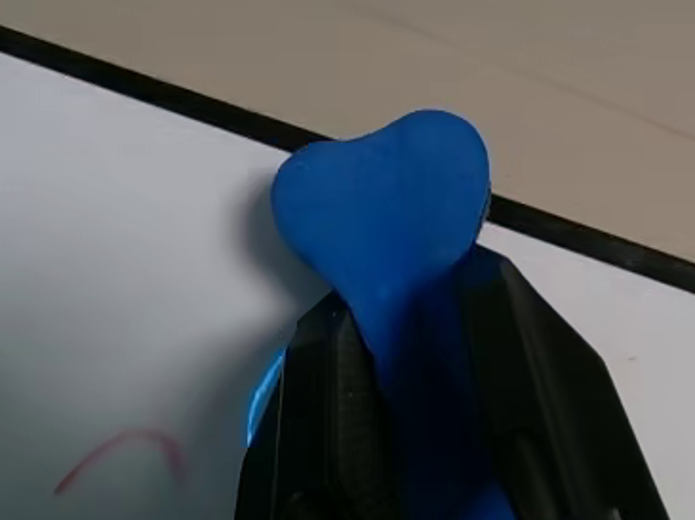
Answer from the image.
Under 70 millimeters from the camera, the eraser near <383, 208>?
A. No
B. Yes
A
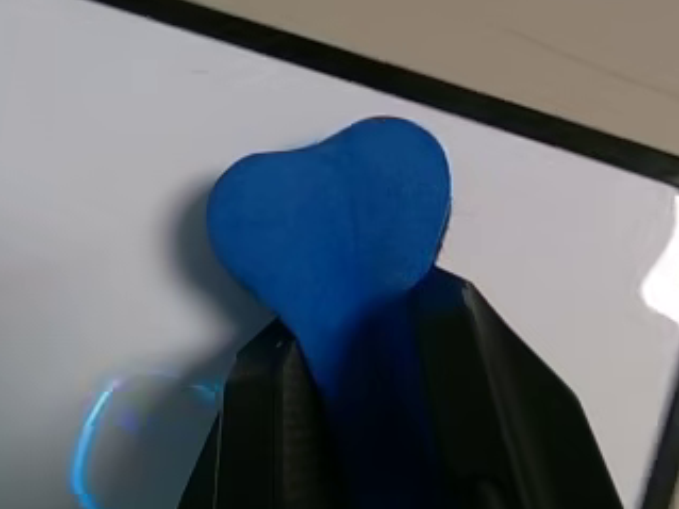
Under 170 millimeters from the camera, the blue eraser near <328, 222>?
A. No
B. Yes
B
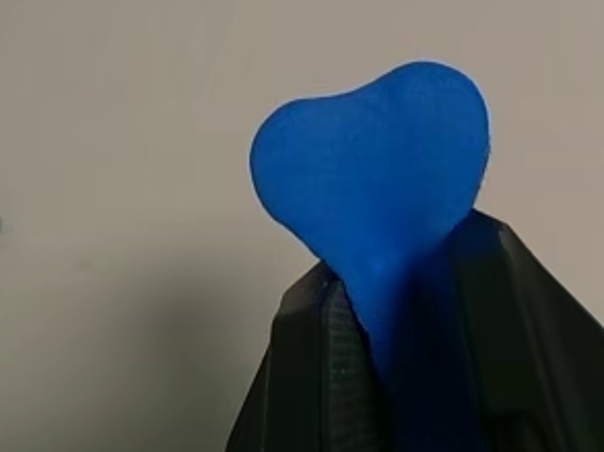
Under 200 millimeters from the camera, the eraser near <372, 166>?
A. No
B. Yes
B
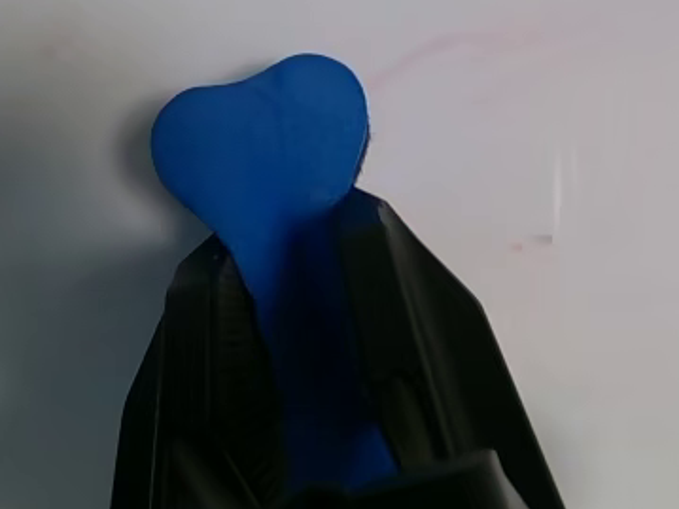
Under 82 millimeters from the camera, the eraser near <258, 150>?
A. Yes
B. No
B
